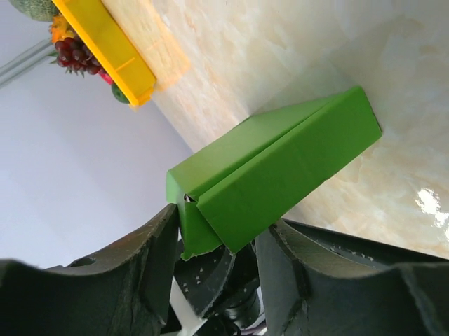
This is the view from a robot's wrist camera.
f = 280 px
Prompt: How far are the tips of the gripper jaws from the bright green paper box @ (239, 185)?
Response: 43 mm.

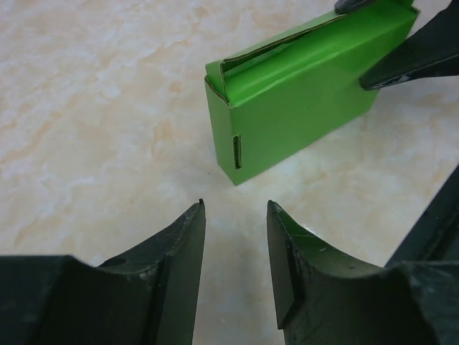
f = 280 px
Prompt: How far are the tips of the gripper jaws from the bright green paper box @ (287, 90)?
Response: 68 mm.

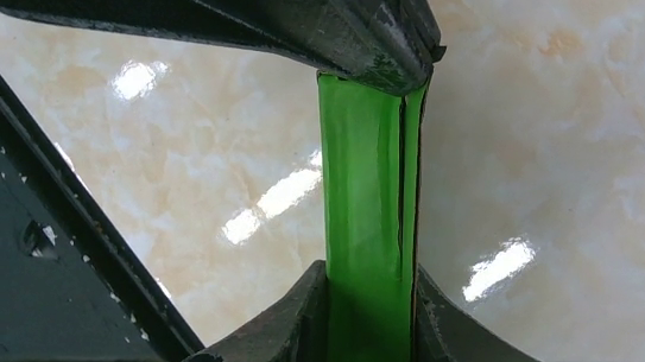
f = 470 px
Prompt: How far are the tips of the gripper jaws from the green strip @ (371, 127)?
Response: 51 mm.

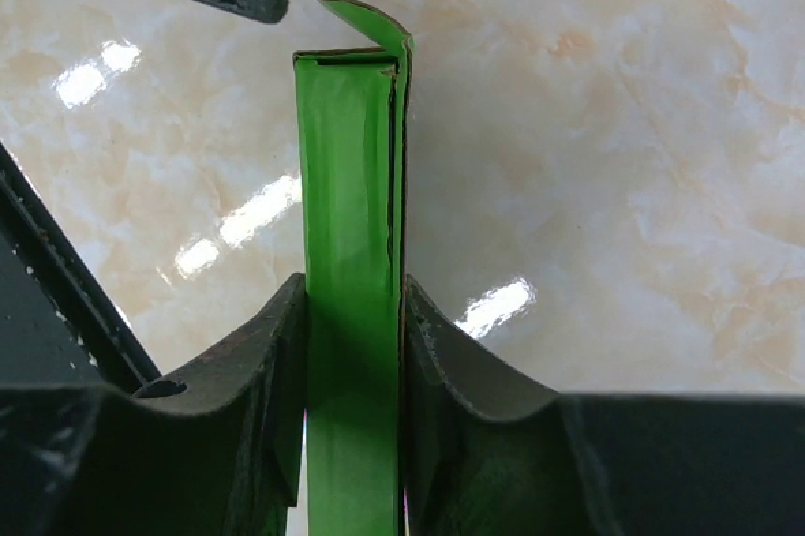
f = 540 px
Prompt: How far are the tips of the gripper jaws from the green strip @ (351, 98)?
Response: 55 mm.

